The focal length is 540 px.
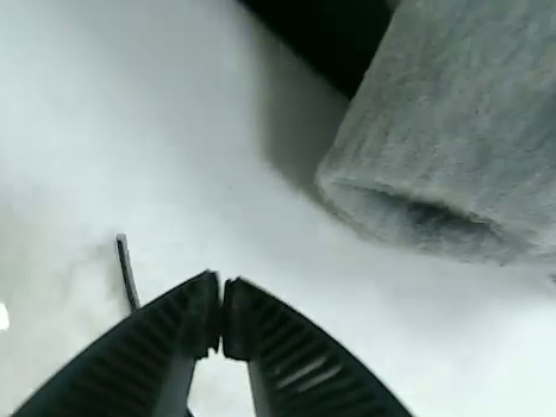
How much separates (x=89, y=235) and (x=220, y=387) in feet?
0.33

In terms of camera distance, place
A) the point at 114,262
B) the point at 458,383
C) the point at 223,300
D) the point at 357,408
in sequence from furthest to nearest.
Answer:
the point at 458,383 → the point at 114,262 → the point at 223,300 → the point at 357,408

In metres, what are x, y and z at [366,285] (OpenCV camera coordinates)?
(0.055, 0.048, 0.346)

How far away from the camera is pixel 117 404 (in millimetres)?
88

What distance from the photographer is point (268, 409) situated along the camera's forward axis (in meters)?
0.10

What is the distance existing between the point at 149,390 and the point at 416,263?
30.8cm

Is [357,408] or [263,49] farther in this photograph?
[263,49]

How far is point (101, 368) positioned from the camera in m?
0.10

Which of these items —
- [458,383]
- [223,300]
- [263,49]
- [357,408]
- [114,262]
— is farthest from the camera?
[263,49]

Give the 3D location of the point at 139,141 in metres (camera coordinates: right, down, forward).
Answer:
(-0.081, -0.040, 0.313)

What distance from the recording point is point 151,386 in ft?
0.31

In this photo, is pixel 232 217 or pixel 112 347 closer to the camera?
pixel 112 347

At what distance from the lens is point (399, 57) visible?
0.858 ft

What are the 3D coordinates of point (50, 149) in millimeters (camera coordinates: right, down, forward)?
(-121, -32, 281)

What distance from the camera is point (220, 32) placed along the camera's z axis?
0.40m

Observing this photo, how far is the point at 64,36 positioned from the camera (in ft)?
1.07

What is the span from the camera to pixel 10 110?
0.920 ft

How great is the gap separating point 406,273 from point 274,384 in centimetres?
28.3

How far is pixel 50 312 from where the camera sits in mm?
240

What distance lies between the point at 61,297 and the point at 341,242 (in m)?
0.18

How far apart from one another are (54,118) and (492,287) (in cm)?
31.9

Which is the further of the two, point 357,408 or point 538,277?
point 538,277

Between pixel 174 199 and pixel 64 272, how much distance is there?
0.08 metres
